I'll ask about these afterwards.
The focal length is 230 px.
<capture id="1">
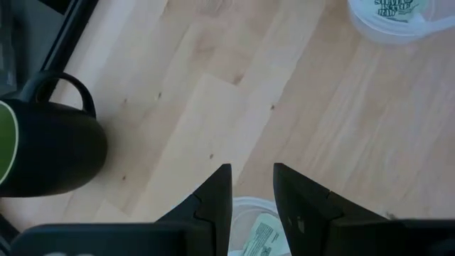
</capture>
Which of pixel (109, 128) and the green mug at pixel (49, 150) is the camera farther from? Pixel (109, 128).
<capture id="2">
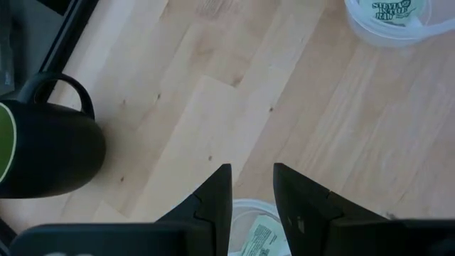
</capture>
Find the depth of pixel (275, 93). 245 mm.
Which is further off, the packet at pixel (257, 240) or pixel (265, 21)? Pixel (265, 21).
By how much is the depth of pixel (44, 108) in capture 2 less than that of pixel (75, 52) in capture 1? 101 mm.
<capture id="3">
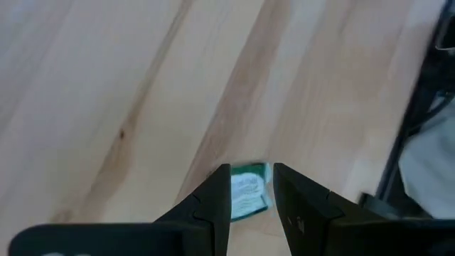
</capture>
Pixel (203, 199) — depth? 70 mm.
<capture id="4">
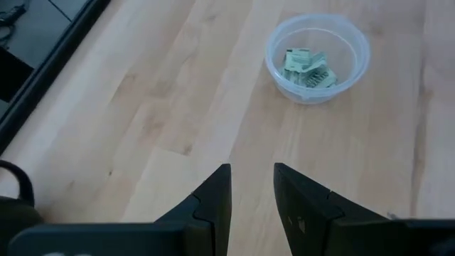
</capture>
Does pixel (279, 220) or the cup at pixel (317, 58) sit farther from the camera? The cup at pixel (317, 58).
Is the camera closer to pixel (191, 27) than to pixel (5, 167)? No.
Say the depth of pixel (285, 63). 282 mm.
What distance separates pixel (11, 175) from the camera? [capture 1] 193 mm.
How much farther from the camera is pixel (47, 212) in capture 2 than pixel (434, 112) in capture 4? 52 mm.
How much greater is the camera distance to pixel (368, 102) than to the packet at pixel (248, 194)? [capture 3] 49 mm.
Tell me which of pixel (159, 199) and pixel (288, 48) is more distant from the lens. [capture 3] Pixel (288, 48).
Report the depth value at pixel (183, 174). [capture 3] 145 mm.
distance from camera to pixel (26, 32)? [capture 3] 109 mm.
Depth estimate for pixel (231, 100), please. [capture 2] 257 mm.
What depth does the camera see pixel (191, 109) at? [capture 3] 144 mm.
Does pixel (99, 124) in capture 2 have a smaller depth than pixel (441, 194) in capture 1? No.
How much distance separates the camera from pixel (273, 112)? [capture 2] 242 mm.
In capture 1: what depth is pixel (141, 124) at 284 mm.
